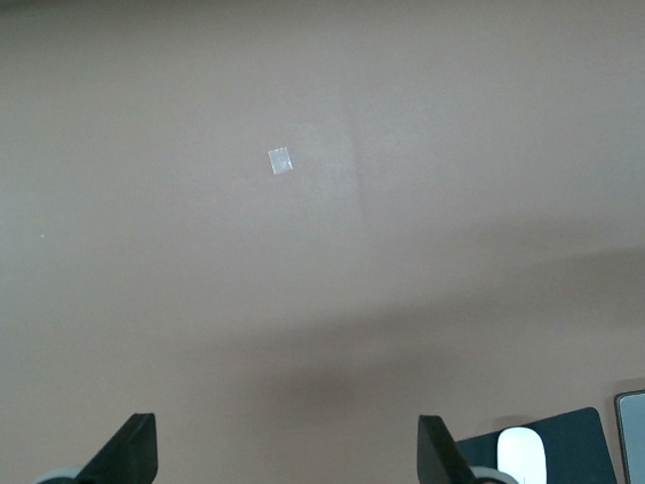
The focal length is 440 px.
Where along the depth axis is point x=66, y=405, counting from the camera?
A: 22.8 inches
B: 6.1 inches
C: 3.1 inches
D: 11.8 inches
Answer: A
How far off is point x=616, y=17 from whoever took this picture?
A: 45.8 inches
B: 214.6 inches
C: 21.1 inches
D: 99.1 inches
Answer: C
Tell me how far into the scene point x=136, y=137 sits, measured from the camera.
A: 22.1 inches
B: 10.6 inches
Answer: A
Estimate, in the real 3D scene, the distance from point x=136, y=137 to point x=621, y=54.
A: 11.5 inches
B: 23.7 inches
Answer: B
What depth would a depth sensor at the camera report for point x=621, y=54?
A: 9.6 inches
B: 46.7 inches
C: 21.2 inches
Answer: C
